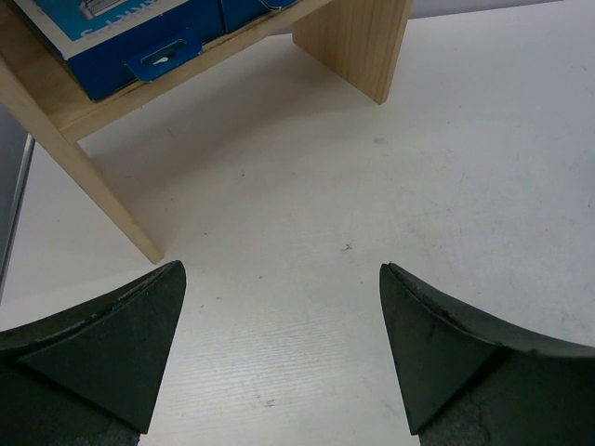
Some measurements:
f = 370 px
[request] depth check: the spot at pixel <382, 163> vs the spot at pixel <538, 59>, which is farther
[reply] The spot at pixel <538, 59>
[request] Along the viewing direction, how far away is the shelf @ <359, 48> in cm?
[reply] Roughly 49.8cm
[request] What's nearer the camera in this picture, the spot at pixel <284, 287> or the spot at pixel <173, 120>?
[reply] The spot at pixel <284, 287>
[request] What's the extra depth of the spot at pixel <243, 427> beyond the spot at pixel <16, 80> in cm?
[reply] Roughly 13.7cm
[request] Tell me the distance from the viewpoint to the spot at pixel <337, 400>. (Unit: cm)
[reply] Roughly 35.2cm
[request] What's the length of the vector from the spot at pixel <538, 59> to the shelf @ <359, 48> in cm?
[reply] Roughly 31.2cm
